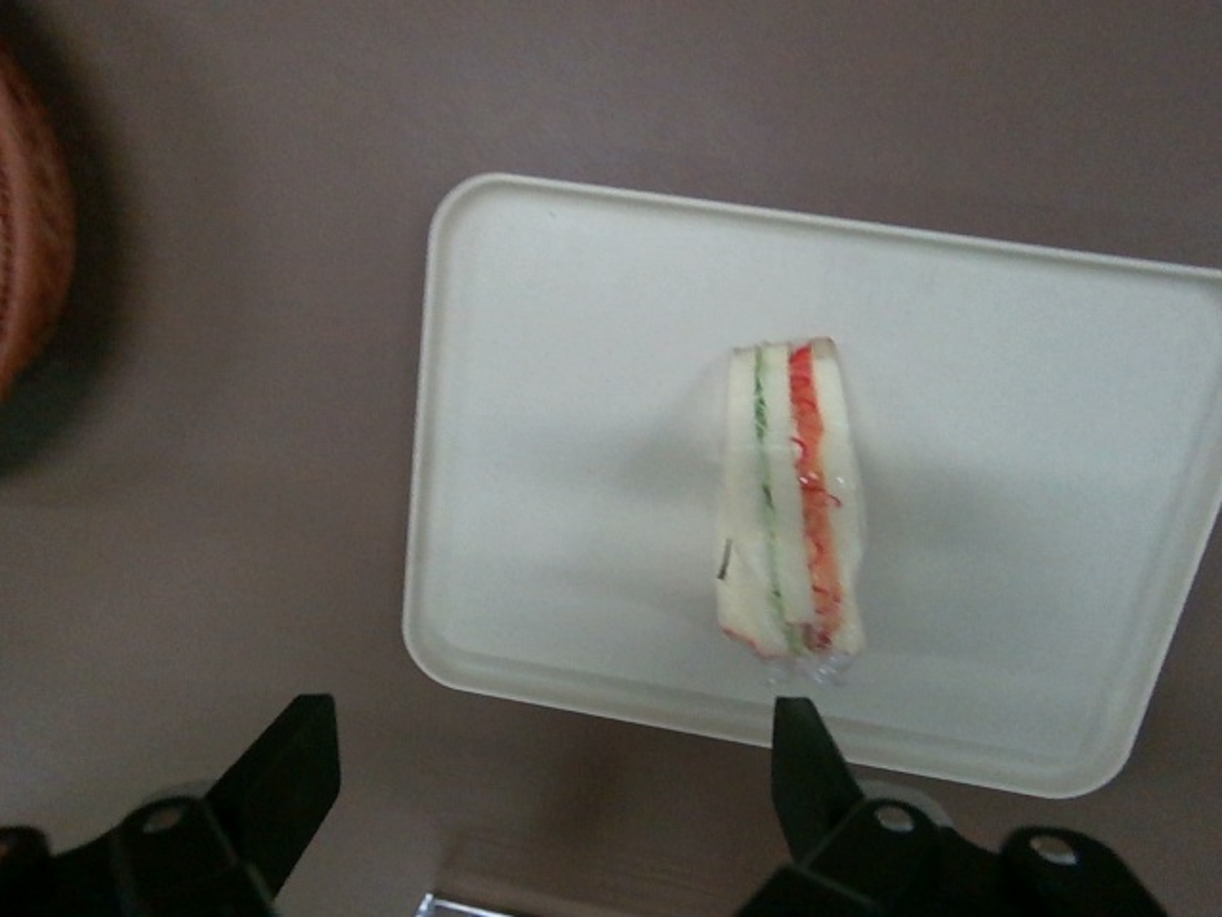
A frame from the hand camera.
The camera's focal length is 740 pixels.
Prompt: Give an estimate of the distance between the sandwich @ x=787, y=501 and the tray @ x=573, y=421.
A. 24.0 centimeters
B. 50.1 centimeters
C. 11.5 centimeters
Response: C.

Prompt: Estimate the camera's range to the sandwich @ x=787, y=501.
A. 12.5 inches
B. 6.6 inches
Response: A.

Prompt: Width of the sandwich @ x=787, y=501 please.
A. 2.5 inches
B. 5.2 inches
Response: A.

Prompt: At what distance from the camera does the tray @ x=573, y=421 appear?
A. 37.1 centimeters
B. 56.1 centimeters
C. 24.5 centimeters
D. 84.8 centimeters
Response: A.

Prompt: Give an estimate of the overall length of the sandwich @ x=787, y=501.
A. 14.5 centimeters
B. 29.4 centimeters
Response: A.

